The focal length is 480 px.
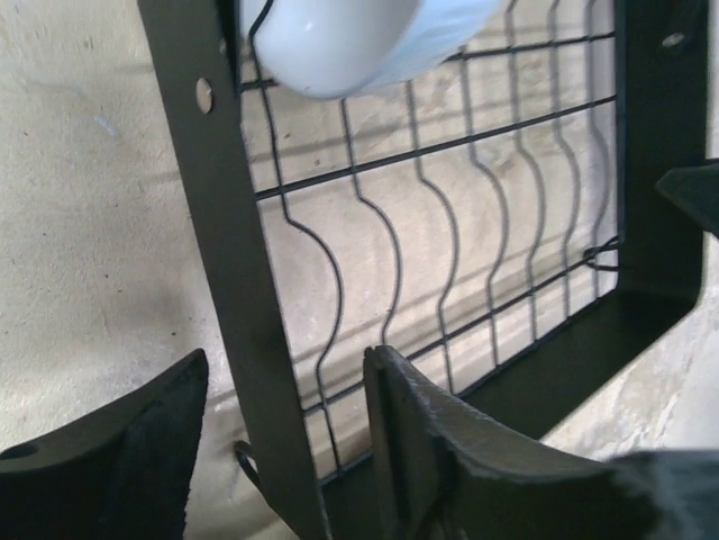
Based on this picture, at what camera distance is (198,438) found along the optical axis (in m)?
0.129

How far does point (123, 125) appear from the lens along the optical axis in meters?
0.161

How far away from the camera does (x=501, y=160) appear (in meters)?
0.288

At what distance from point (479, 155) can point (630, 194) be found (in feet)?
0.405

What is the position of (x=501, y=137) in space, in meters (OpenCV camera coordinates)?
(0.081, -0.076, 0.285)

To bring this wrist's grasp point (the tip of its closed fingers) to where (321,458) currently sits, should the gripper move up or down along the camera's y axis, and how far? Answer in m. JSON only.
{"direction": "down", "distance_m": 0.065}

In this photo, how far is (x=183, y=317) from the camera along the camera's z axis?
7.18 inches

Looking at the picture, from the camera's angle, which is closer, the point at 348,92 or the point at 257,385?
the point at 348,92

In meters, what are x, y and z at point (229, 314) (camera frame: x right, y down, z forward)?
(-0.046, 0.016, 0.168)

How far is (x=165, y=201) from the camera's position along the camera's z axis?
0.567 ft

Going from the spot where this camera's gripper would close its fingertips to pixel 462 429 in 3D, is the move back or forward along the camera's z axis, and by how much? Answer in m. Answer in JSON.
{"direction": "back", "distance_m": 0.060}

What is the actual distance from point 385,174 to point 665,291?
218 mm

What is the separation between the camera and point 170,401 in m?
0.103

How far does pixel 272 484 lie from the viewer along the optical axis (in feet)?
0.558

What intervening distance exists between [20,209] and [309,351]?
0.417ft

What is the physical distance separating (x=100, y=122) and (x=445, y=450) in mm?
150

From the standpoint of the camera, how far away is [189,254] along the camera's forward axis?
0.181 m

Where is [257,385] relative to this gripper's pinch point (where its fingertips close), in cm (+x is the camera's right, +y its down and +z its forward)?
(-1.5, 1.3, 1.4)

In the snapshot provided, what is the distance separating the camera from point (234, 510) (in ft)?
0.678

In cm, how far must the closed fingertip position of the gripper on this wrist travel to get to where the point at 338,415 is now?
10.0

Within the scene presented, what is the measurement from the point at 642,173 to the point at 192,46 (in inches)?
11.53

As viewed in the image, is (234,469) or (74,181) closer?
(74,181)

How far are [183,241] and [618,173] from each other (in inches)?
11.28

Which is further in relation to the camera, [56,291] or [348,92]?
[56,291]

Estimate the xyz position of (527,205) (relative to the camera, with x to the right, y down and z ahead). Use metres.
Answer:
(0.103, -0.040, 0.308)

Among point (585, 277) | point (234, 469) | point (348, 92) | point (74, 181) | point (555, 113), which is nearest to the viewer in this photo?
point (348, 92)

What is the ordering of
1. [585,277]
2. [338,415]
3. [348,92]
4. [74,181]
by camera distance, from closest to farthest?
[348,92] → [74,181] → [338,415] → [585,277]
